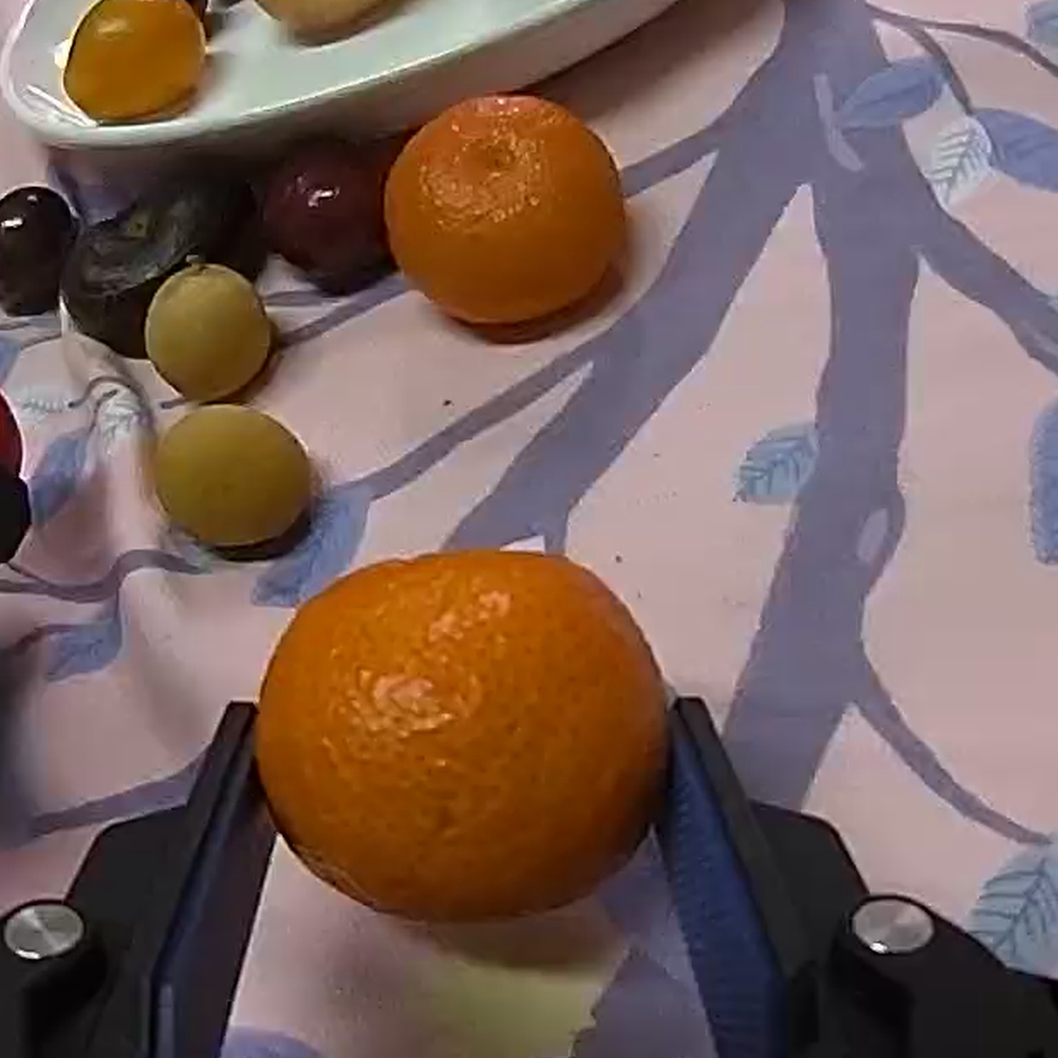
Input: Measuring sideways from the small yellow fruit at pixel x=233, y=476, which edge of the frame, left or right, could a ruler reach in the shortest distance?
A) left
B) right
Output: A
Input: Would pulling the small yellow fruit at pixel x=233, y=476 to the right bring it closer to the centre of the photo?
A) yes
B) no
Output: A
